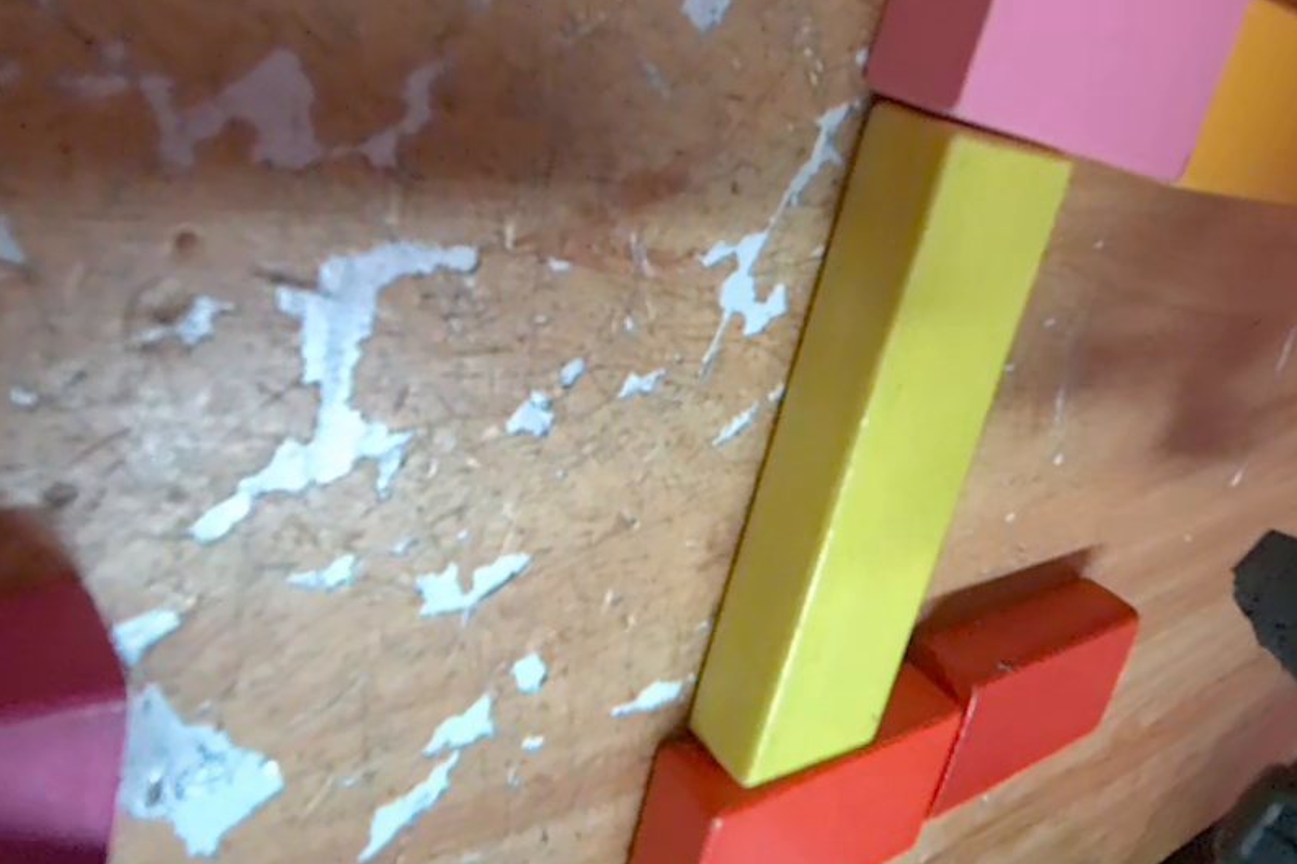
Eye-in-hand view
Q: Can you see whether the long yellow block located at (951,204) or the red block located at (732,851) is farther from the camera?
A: red block
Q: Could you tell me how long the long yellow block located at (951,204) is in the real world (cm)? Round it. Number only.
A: 9
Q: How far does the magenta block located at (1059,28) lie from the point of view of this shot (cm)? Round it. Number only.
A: 13
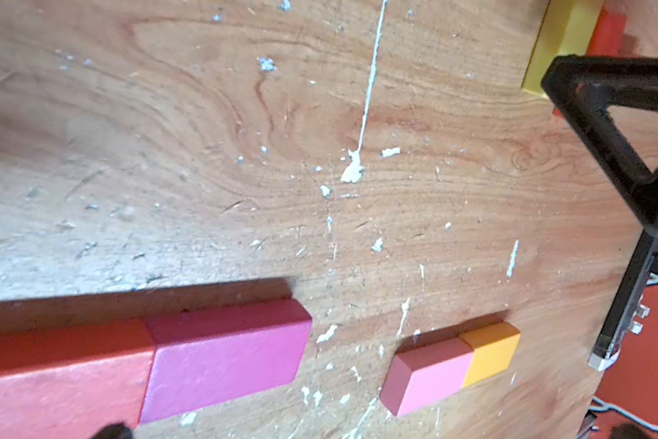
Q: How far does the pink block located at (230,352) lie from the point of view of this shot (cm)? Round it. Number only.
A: 16
